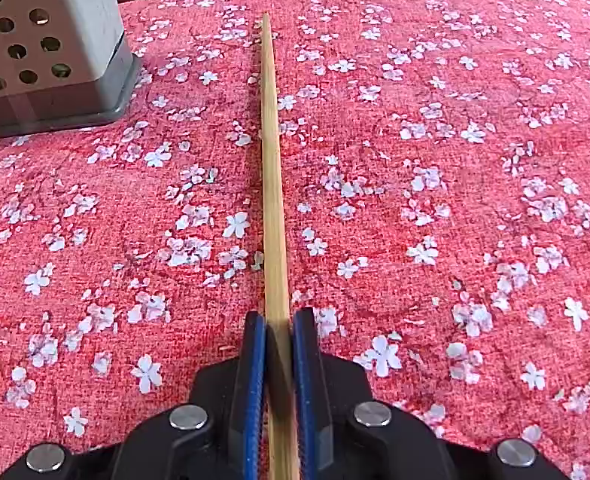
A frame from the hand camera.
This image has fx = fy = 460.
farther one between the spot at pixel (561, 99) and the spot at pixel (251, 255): the spot at pixel (561, 99)
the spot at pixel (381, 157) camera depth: 0.176 m
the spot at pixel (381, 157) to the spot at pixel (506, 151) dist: 0.055 m
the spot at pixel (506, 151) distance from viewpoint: 0.177 m
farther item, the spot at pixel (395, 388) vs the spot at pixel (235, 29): the spot at pixel (235, 29)
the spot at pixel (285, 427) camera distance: 0.114 m
